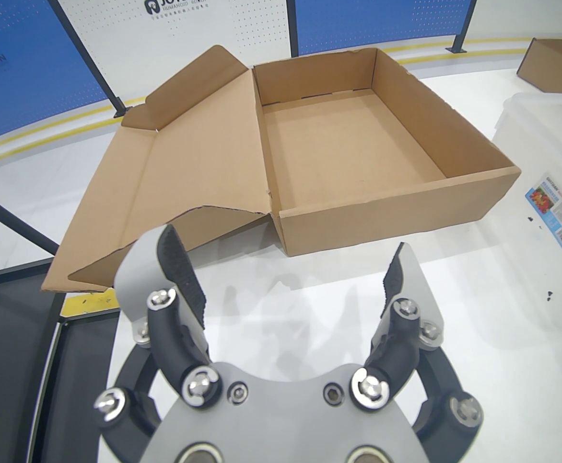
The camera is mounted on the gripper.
Find out if the bare white desk at (308, 277) is farther than 0.43 m from the camera
No.
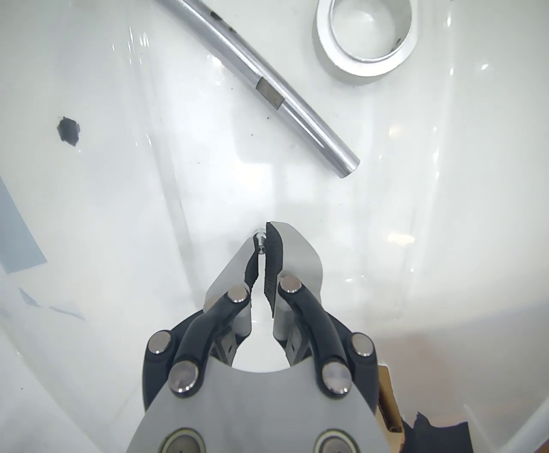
Find out if the spot at pixel (273, 27) is farther than 0.2 m from the camera
No.
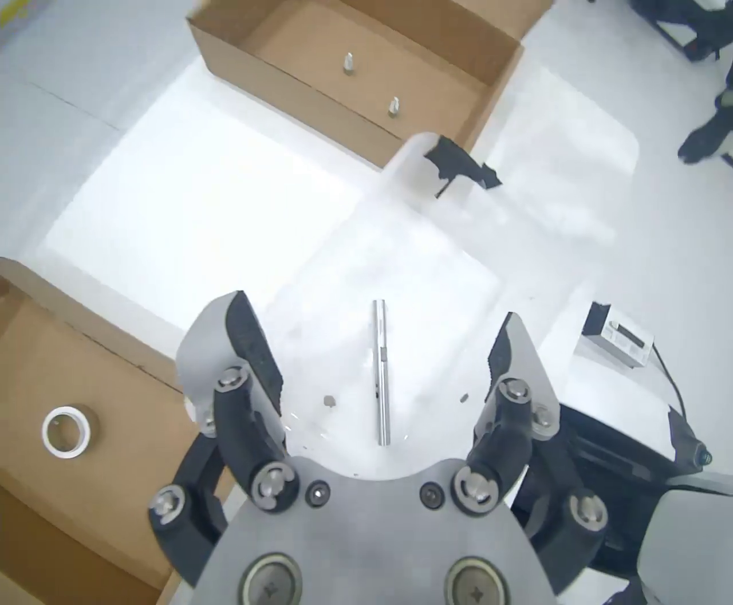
Find out if the spot at pixel (639, 452) is farther than 0.28 m from the camera
Yes.
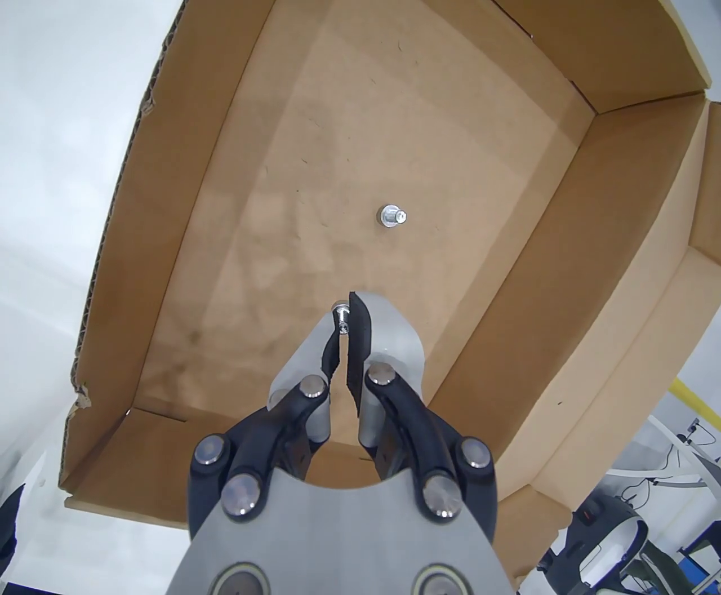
Find out if the small silver bolt at (341, 307) is farther than 0.07 m from the camera
Yes.
